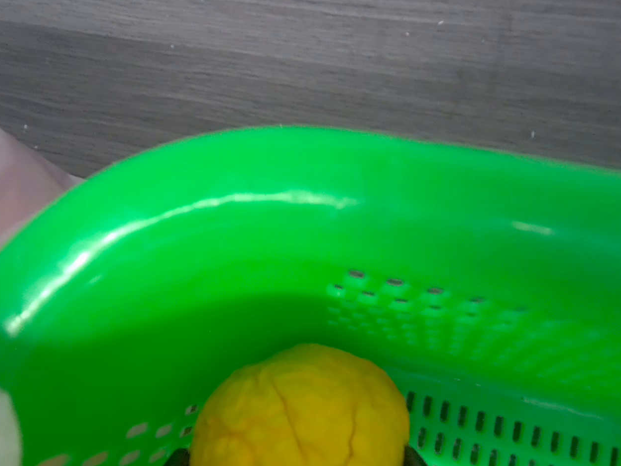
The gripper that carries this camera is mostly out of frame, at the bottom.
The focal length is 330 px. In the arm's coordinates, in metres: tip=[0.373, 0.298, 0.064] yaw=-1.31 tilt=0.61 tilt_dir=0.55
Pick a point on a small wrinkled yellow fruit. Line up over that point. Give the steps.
Small wrinkled yellow fruit: pixel (302, 429)
Spot straight below the gripper: (288, 464)
Error right in the image ≈ 0.007 m
Error up in the image ≈ 0.014 m
Image right, in the arm's axes = (cos(yaw), sin(yaw)) = (cos(-1.31), sin(-1.31)) = (0.258, -0.966)
Image up, in the arm's axes = (-sin(yaw), cos(yaw)) = (0.966, 0.258)
Move = error right × image right + error up × image up = 0.007 × (0.258, -0.966) + 0.014 × (0.966, 0.258) = (0.015, -0.003) m
Target = tip + move = (0.373, 0.298) + (0.015, -0.003) = (0.388, 0.295) m
Distance to move = √(0.015² + (-0.003)²) = 0.015 m
Lined up already (within 0.02 m)? 0.015 < 0.02, so yes
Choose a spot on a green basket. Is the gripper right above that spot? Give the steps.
Green basket: pixel (567, 305)
Spot straight below the gripper: (288, 464)
Error right in the image ≈ 0.052 m
Error up in the image ≈ 0.040 m
Image right, in the arm's axes = (cos(yaw), sin(yaw)) = (cos(-1.31), sin(-1.31)) = (0.258, -0.966)
Image up, in the arm's axes = (-sin(yaw), cos(yaw)) = (0.966, 0.258)
Move = error right × image right + error up × image up = 0.052 × (0.258, -0.966) + 0.040 × (0.966, 0.258) = (0.052, -0.040) m
Target = tip + move = (0.373, 0.298) + (0.052, -0.040) = (0.425, 0.258) m
Distance to move = √(0.052² + (-0.040)²) = 0.066 m
Lined up (within 0.02 m)? 0.066 ≥ 0.02, so no
